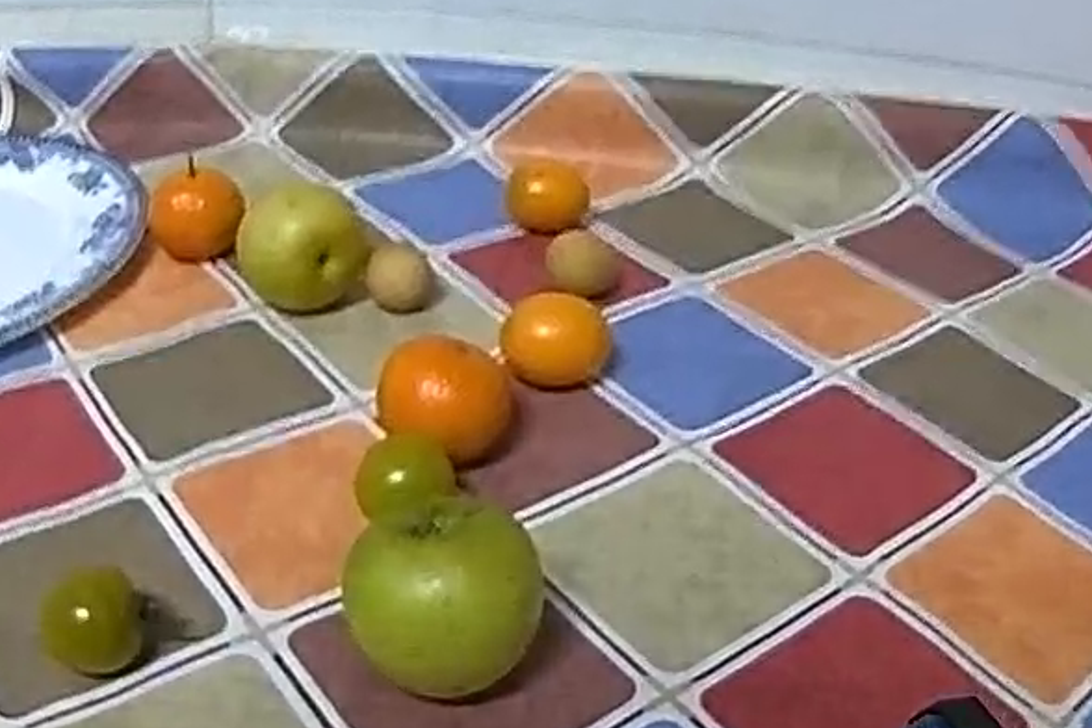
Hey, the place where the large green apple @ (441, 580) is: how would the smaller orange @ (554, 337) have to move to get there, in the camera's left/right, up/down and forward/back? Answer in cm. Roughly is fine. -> Left 4 cm, down 6 cm, back 12 cm.
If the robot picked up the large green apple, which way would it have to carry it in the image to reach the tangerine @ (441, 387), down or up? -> Up.
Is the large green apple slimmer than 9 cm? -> Yes.
